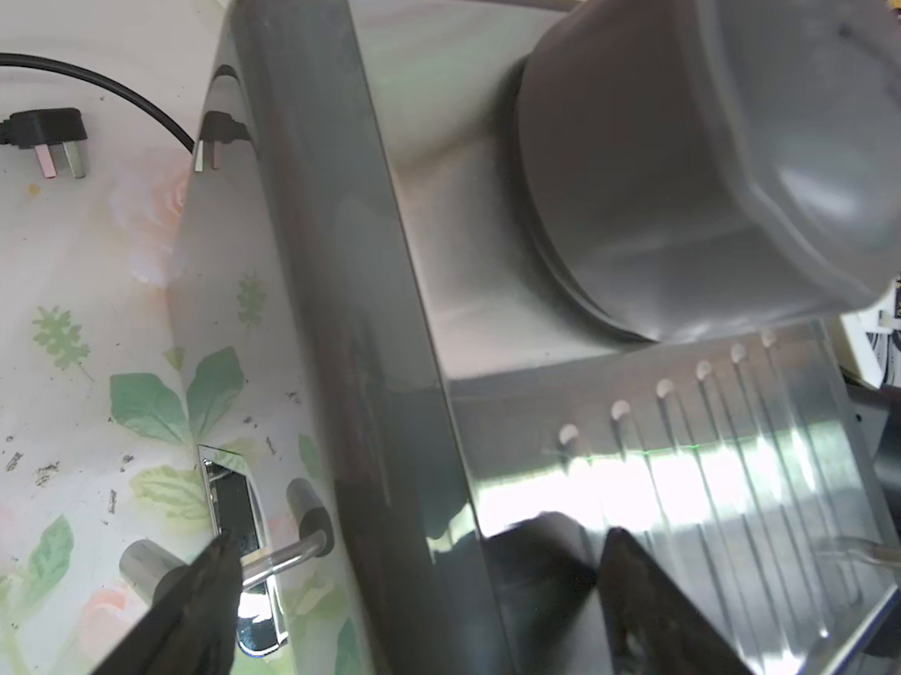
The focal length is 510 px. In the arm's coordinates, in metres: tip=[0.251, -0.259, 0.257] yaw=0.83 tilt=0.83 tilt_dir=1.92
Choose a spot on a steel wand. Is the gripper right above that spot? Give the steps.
Steel wand: pixel (259, 568)
Where the gripper would land: (426, 564)
Error right in the picture: about -0.020 m
Error up in the picture: about -0.010 m
Picture right, in the arm's axes = (cos(yaw), sin(yaw)) = (cos(0.83), sin(0.83)) = (0.675, 0.738)
Picture up, in the arm's axes = (-sin(yaw), cos(yaw)) = (-0.738, 0.675)
Move = error right * picture right + error up * picture up = -0.020 * (0.675, 0.738) + (-0.010) * (-0.738, 0.675) = (-0.006, -0.022) m
Goal = tip + move = (0.251, -0.259) + (-0.006, -0.022) = (0.245, -0.281) m
Distance to move = sqrt((-0.006)^2 + (-0.022)^2) = 0.023 m
Lined up (within 0.02 m)? 0.023 >= 0.02, so no
